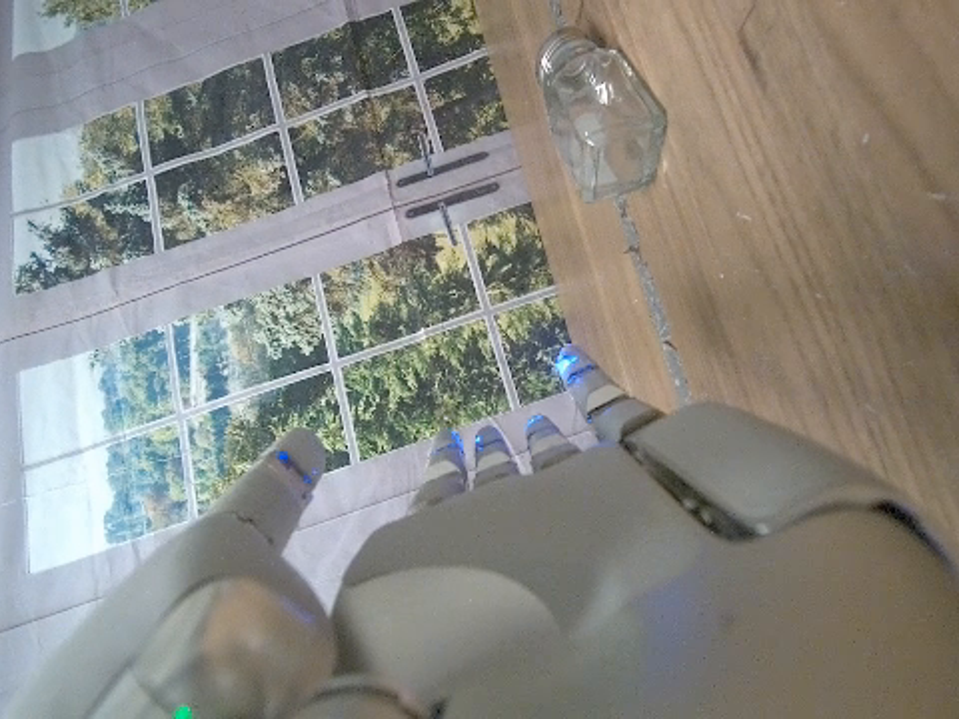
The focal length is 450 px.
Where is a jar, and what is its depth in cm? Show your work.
Location: (604, 110)
Edges: (552, 131), (644, 87)
Apparent span = √((644 − 552)² + (131 − 87)²) = 102 px
Actual span ≈ 5.1 cm
Distance from the camera = focal length × actual span / apparent span = 450 × 5.1 / 102 = 22.5 cm
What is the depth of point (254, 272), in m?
0.592
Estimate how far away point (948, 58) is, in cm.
9.7
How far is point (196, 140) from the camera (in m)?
0.642
